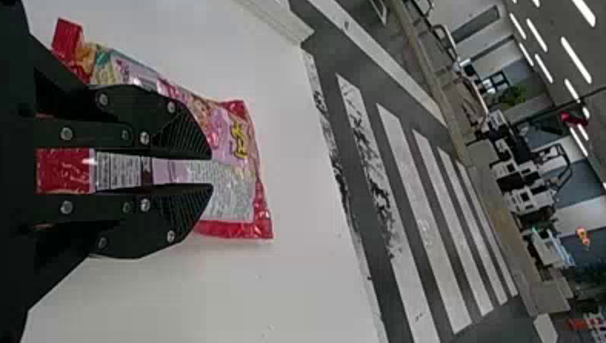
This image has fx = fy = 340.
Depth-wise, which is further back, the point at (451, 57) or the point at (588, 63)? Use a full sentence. Ranking the point at (451, 57) and the point at (588, 63) by depth, the farther comes out as the point at (451, 57).
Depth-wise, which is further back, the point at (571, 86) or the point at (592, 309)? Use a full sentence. Ranking the point at (571, 86) and the point at (592, 309) by depth, the farther comes out as the point at (592, 309).
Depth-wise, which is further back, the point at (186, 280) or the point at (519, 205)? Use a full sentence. Ranking the point at (186, 280) and the point at (519, 205) by depth, the farther comes out as the point at (519, 205).
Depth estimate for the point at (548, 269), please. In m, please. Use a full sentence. Relative to the camera, the point at (548, 269) sits at a depth of 7.74 m.
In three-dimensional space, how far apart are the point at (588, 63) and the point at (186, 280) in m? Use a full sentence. The straight-line distance between the point at (588, 63) and the point at (186, 280) is 8.66 m.
